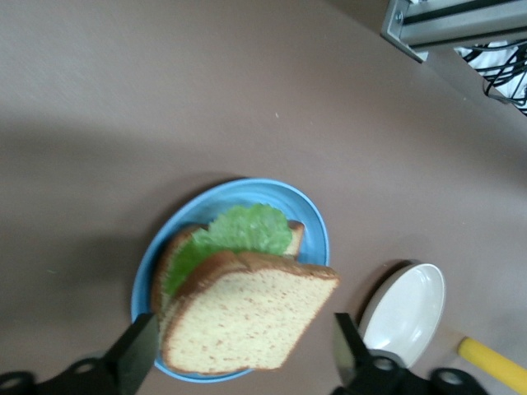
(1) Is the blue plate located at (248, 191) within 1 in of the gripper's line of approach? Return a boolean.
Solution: false
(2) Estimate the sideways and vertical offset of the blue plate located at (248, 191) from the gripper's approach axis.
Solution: left: 0.6 cm, up: 6.0 cm
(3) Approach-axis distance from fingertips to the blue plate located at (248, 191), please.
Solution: approx. 13.1 cm
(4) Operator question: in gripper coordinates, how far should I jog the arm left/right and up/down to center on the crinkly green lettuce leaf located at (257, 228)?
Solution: right: 0.2 cm, up: 2.8 cm
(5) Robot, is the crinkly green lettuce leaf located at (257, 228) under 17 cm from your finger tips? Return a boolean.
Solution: true
